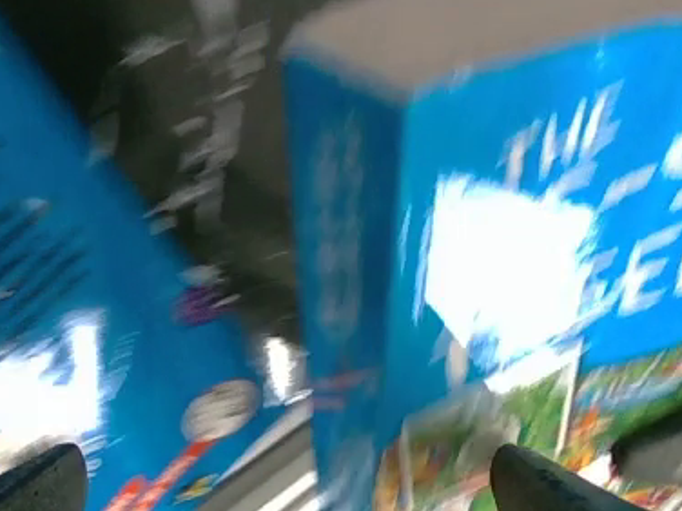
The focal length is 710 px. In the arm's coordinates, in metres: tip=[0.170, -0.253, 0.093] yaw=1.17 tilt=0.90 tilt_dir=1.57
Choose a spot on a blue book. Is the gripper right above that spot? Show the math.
Blue book: pixel (586, 154)
Going straight down, the gripper lands at: (130, 361)
Error right in the picture ≈ 0.016 m
Error up in the picture ≈ 0.067 m
Picture right, in the arm's axes = (cos(yaw), sin(yaw)) = (cos(1.17), sin(1.17)) = (0.390, 0.921)
Picture up, in the arm's axes = (-sin(yaw), cos(yaw)) = (-0.921, 0.390)
Move = error right · picture right + error up · picture up = 0.016 · (0.390, 0.921) + 0.067 · (-0.921, 0.390) = (-0.055, 0.041) m
Target = tip + move = (0.170, -0.253) + (-0.055, 0.041) = (0.115, -0.212) m
Length of the move = √((-0.055)² + 0.041²) = 0.069 m
Lined up (within 0.02 m)? 0.069 ≥ 0.02, so no
